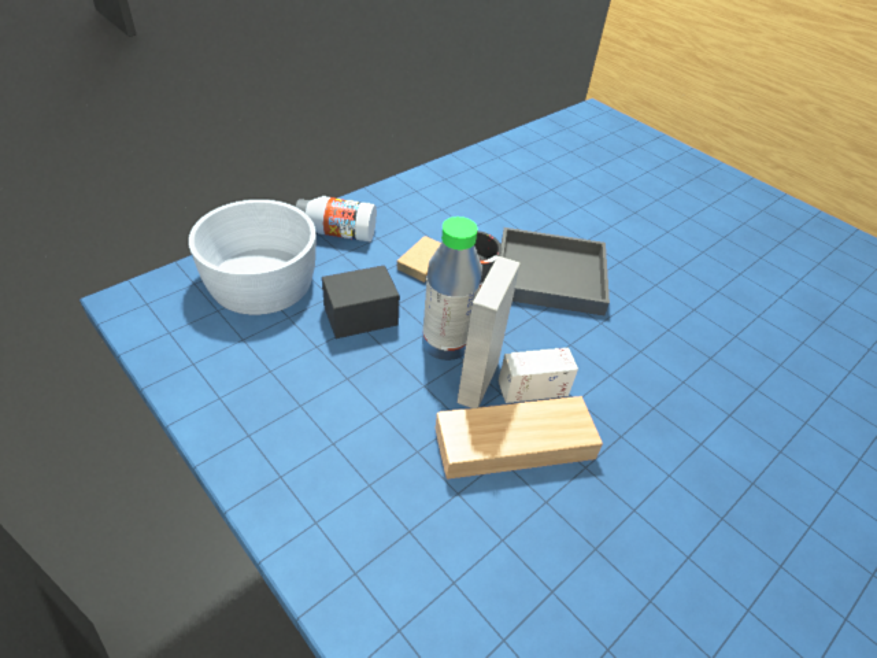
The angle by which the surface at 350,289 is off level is 0 degrees.
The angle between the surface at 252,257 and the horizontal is 1 degree.
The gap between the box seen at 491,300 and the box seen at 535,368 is 7 millimetres.
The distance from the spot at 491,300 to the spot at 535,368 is 105 millimetres.
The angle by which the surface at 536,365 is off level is 1 degree.
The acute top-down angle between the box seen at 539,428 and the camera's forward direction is 75 degrees.
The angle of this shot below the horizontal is 45 degrees.
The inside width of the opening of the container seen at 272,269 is 116 millimetres.
